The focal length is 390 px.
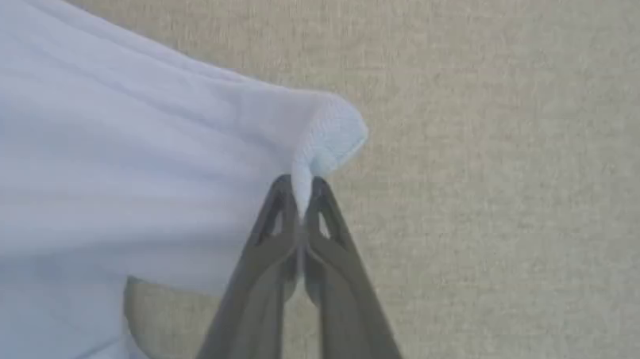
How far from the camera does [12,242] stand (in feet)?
0.545

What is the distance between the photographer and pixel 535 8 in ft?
0.686

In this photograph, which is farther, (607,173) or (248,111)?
(607,173)

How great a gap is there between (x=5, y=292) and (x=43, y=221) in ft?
0.121

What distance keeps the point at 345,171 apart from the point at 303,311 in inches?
2.52

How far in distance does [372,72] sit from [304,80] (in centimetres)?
3.4

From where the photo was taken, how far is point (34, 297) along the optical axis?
169 mm

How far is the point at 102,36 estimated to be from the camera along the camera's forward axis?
0.582 ft

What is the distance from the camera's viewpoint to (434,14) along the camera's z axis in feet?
0.662

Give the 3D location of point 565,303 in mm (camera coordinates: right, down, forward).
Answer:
(113, 57, 193)

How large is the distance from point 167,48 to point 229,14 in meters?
0.035

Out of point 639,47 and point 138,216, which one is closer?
point 138,216

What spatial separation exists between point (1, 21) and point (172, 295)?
16.0 cm

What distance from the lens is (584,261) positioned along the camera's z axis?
0.196m

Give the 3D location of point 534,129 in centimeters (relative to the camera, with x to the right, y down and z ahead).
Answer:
(10.6, -2.5, 20.0)

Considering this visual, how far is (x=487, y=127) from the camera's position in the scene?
197 millimetres

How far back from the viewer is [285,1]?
0.637 feet

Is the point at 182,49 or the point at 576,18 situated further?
the point at 576,18

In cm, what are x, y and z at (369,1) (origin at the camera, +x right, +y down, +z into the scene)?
(2.6, -9.2, 19.9)

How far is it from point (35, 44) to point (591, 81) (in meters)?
0.279

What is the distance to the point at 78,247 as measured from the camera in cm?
17.0
